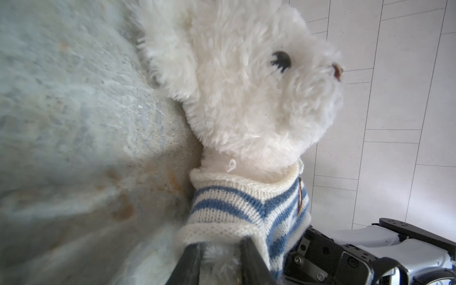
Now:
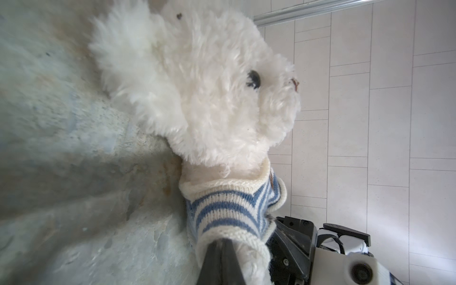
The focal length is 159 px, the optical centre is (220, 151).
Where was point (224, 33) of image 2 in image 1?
moved
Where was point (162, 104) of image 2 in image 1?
moved
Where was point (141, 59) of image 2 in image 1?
moved
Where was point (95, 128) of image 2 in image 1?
moved
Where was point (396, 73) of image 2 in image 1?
out of view
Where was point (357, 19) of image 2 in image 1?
out of view
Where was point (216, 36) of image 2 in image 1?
moved
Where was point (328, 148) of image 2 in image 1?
[367, 119]
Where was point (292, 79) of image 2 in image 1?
moved
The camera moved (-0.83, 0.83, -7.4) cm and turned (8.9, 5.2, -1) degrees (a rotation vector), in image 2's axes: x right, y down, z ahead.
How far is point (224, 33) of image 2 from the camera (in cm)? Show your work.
Match in image 1: it moved, so can't triangulate
Depth ≈ 10.5 cm
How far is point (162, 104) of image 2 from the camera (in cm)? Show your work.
Match in image 1: it moved, so can't triangulate
Depth ≈ 9.8 cm
